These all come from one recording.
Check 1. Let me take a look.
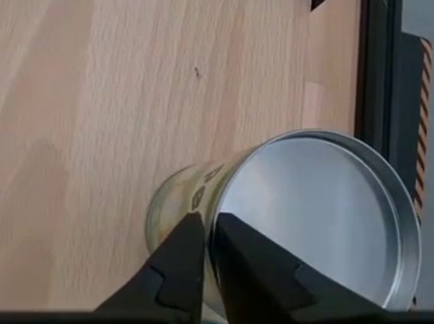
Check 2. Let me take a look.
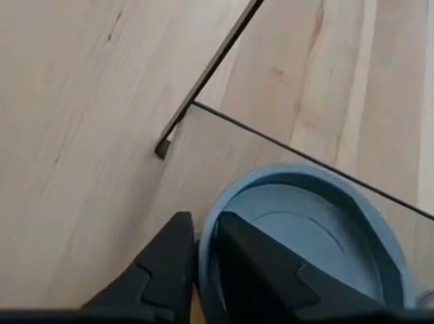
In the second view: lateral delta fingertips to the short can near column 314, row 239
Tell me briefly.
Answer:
31 mm right or so.
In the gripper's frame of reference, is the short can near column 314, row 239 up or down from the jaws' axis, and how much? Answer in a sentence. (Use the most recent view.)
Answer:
Move 2 mm down.
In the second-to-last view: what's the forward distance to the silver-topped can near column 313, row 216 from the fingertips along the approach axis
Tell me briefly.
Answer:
13 mm along the approach axis.
